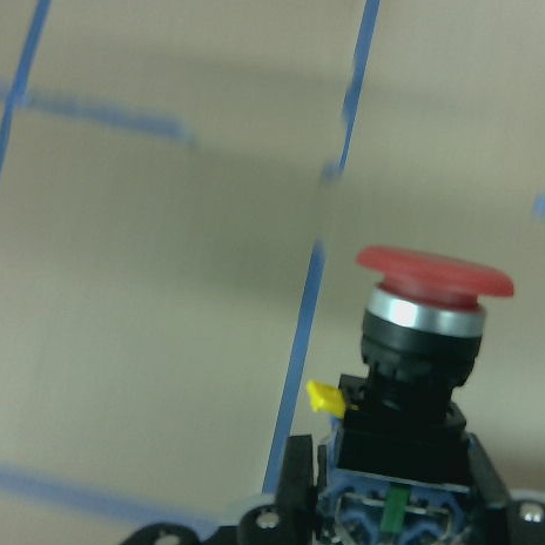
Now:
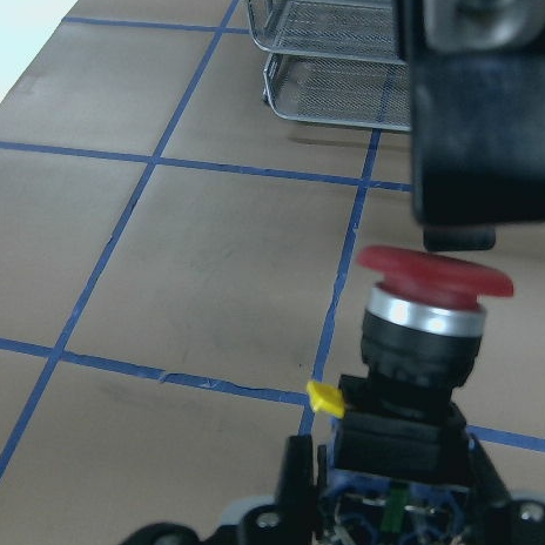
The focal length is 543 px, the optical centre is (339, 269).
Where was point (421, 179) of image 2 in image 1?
moved
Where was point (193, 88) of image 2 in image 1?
out of view
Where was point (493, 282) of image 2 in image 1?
moved
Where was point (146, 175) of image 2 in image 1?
out of view
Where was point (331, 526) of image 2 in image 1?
moved
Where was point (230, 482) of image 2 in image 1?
[296, 81]
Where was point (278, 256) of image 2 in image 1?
out of view
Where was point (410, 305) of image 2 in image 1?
moved
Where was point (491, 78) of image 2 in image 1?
moved
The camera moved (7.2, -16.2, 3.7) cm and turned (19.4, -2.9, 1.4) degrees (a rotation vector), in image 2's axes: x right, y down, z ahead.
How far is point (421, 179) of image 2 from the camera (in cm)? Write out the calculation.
Match in image 1: it moved, so can't triangulate
Depth ≈ 10.4 cm
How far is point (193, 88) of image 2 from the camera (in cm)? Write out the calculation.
Match in image 1: out of view, so can't triangulate
Depth ≈ 67.1 cm
